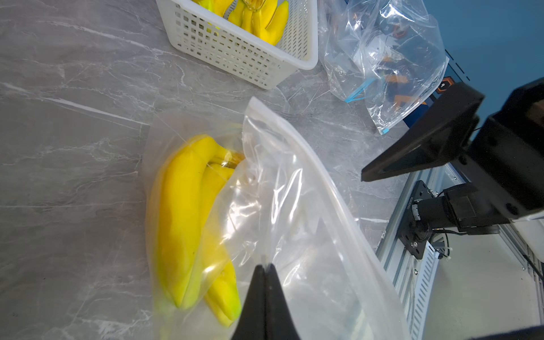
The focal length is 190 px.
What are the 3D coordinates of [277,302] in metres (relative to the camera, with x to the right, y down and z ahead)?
(0.004, 0.046, 0.070)

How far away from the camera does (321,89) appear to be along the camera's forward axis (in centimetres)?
46.9

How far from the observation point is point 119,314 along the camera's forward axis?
0.631 ft

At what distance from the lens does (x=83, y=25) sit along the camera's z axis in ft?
0.902

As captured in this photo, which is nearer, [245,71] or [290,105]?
[245,71]

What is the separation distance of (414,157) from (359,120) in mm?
380

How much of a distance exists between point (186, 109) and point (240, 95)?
0.103 m

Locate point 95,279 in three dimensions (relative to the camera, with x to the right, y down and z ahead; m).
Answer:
(-0.174, 0.108, 0.193)

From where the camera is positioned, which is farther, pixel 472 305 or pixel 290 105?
pixel 472 305

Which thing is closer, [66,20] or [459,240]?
[66,20]

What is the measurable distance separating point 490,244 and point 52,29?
1.084 metres

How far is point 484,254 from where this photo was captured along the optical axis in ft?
1.772

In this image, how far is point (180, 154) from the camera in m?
0.186

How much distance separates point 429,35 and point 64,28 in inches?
25.18

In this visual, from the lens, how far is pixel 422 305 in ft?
1.225

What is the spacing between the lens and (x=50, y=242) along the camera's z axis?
188mm

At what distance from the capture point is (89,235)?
0.665ft
